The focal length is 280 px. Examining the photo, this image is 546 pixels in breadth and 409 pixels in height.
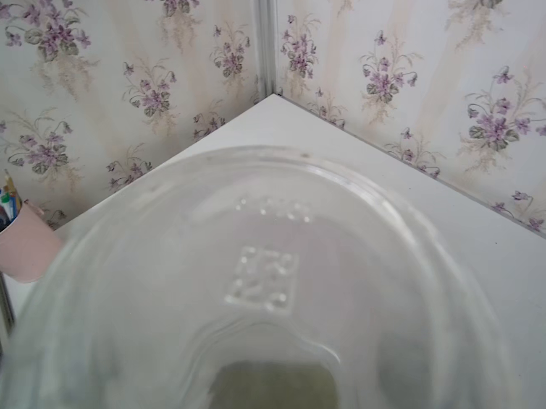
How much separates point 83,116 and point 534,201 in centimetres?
83.0

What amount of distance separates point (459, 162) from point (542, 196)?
12.9 cm

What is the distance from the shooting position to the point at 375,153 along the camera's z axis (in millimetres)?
630

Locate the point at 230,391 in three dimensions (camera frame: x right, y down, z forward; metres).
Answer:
(-0.011, 0.045, 0.074)

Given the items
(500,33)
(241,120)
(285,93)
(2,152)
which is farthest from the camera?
(285,93)

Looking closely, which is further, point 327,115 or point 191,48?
point 327,115

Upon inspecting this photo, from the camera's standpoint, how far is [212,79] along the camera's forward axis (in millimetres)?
691

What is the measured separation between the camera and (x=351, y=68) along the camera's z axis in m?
0.618

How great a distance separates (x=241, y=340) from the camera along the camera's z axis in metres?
0.124

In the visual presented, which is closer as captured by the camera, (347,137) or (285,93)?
(347,137)

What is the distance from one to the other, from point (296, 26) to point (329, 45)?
99mm

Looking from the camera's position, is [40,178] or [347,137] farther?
[347,137]

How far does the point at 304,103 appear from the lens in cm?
76.8

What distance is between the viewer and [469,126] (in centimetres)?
51.2

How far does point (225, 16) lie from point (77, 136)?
0.403 m

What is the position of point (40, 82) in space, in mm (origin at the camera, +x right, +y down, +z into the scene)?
(-393, -193, 454)

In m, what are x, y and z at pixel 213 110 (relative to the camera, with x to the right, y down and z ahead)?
(-0.159, -0.237, 0.743)

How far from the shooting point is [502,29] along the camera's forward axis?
0.414 m

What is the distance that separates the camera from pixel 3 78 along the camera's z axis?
0.419 meters

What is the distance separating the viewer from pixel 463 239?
49.3 cm

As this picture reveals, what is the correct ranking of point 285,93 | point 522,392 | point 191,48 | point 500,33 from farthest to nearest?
point 285,93
point 191,48
point 500,33
point 522,392

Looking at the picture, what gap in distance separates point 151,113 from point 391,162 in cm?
53.9

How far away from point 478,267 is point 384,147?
29.9 centimetres
